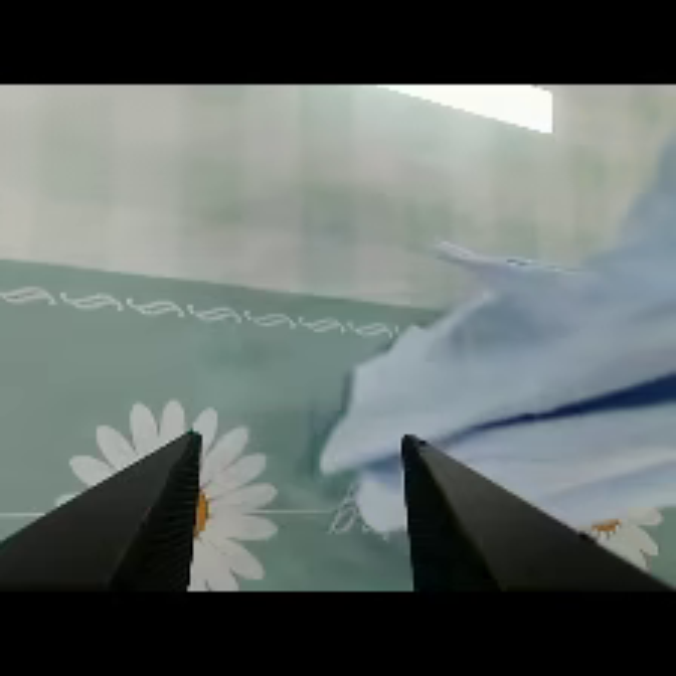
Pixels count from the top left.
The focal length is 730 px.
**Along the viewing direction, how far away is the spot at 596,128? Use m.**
0.604

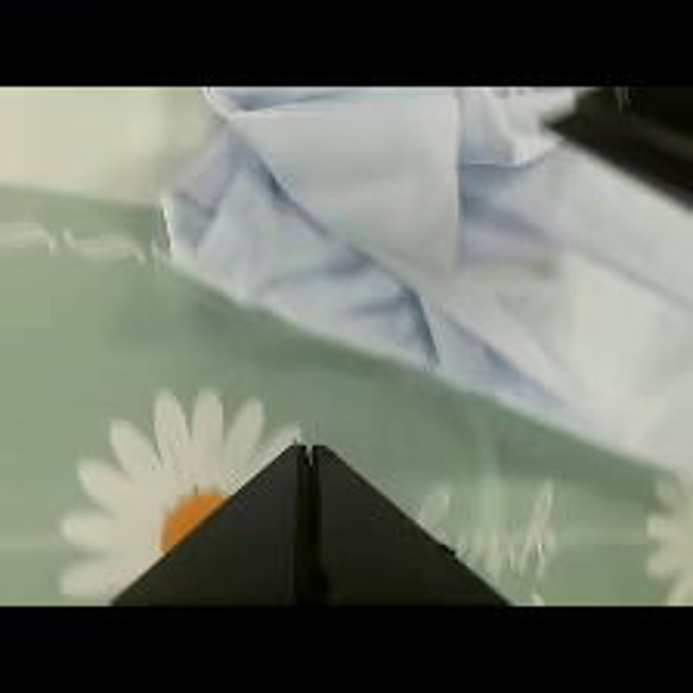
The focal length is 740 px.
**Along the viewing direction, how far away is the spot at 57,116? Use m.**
0.304

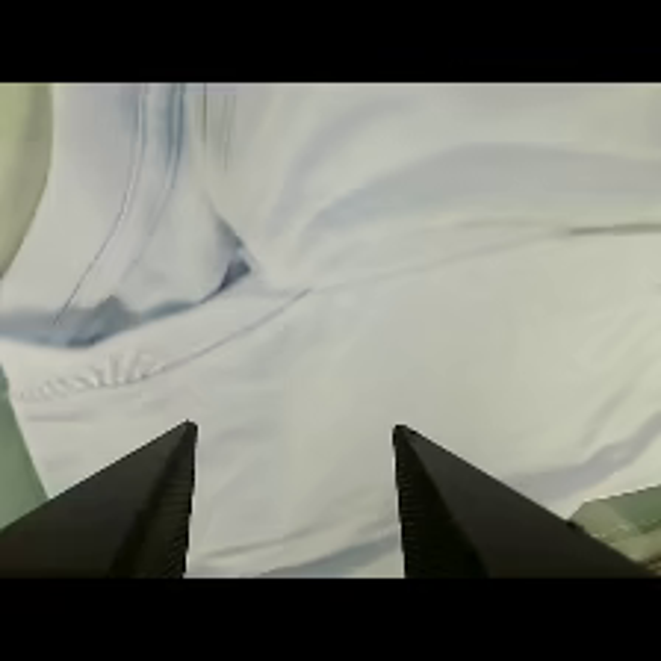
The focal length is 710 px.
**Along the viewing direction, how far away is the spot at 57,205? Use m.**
0.205

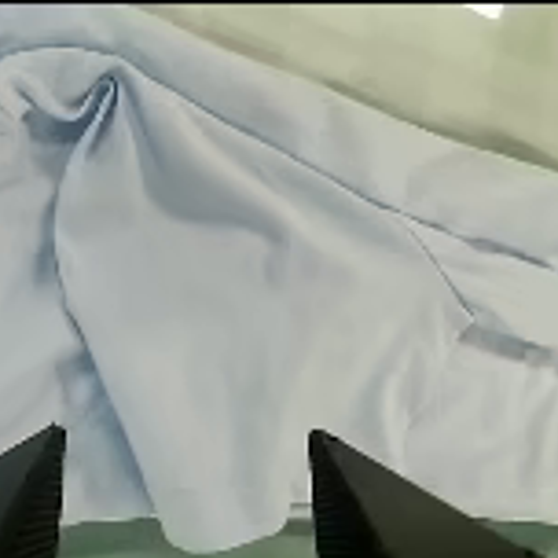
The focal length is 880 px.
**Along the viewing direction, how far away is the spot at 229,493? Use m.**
0.342

